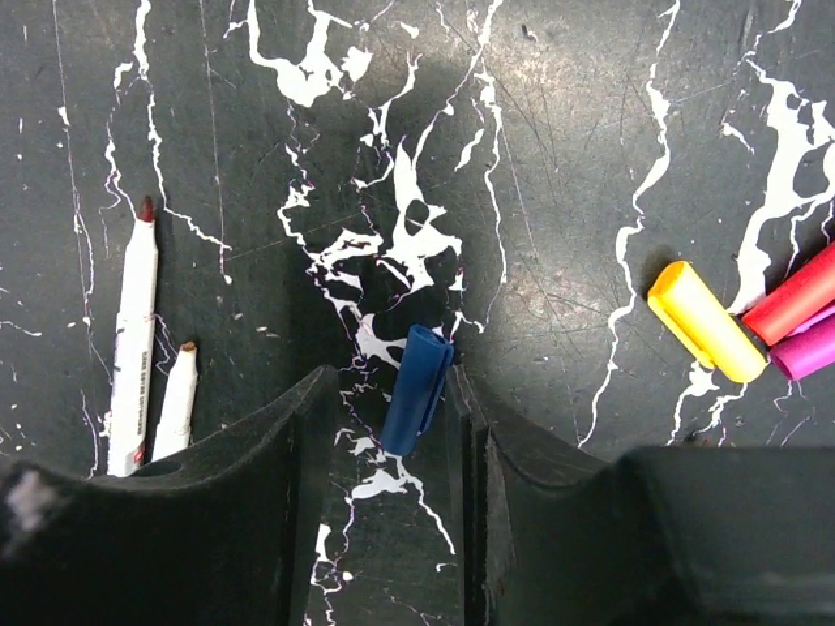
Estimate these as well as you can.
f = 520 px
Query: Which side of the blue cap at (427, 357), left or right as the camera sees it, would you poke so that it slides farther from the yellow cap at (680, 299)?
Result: right
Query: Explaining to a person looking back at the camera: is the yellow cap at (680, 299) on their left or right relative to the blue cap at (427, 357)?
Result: left
